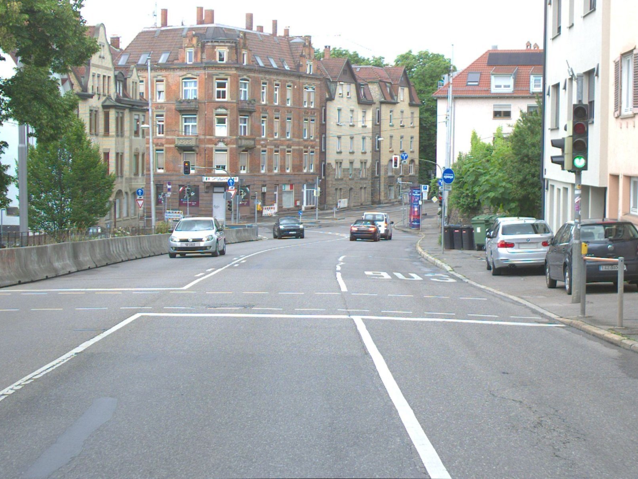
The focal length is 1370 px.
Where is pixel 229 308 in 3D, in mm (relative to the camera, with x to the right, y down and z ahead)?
(-1510, 1151, 23005)

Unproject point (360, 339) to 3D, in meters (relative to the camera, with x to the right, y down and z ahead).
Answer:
(0.53, 1.27, 17.42)

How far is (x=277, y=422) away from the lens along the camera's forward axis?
34.0 feet

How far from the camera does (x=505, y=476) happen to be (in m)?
8.36

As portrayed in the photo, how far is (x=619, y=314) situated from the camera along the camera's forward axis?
22.6m

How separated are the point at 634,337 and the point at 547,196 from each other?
97.5 feet

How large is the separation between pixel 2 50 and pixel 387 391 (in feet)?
89.2

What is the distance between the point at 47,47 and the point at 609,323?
21.5 meters

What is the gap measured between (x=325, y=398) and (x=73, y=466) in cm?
373

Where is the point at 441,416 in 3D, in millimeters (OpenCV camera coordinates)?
(967, 1386, 10805)

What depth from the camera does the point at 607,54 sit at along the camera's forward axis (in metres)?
34.5

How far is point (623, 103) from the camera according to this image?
108 feet

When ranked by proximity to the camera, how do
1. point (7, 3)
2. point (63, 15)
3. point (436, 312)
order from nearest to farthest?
point (436, 312)
point (7, 3)
point (63, 15)

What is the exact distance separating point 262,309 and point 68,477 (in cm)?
1474

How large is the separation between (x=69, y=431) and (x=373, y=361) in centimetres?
558

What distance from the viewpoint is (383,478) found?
8223 mm

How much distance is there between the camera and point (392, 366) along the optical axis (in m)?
14.6

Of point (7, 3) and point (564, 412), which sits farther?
point (7, 3)

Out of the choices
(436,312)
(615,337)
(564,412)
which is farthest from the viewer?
(436,312)

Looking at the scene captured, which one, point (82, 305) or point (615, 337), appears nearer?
point (615, 337)

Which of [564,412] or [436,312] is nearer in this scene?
[564,412]

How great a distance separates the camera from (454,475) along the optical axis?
8.29 meters

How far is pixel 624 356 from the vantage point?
16.8 m
